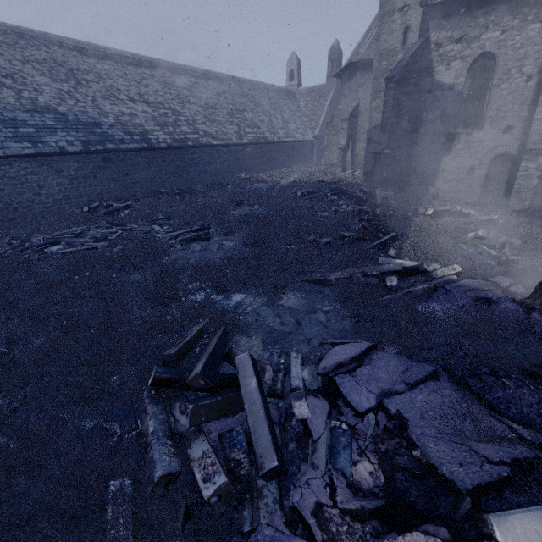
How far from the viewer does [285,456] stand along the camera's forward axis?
250cm

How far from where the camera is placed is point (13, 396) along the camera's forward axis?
10.2 ft

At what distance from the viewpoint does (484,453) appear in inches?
85.6

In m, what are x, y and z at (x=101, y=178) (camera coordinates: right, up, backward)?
(-8.53, 4.66, -13.62)

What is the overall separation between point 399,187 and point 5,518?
14.9 meters

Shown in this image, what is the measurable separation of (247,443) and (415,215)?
9.18 meters

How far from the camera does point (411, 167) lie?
12.7 meters

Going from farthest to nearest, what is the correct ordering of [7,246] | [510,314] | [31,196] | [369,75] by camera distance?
1. [369,75]
2. [31,196]
3. [7,246]
4. [510,314]

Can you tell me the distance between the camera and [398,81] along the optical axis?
11023mm

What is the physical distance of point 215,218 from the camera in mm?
10375

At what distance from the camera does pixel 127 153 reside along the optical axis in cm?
1444

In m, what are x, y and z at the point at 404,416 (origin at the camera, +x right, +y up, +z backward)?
(1.31, -1.43, -2.66)

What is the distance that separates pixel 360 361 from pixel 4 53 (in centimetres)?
2077

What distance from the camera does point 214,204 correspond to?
1216 cm

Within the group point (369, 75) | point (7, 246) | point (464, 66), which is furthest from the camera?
point (369, 75)

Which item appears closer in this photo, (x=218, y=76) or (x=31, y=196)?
(x=31, y=196)

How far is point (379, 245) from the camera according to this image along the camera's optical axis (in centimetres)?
649

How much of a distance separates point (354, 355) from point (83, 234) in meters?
10.6

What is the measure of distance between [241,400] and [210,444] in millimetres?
579

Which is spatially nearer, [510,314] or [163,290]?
[510,314]

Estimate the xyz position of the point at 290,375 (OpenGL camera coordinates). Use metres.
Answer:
(0.24, -1.34, -3.47)

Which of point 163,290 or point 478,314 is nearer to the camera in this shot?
point 478,314

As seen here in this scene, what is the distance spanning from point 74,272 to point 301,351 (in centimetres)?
535
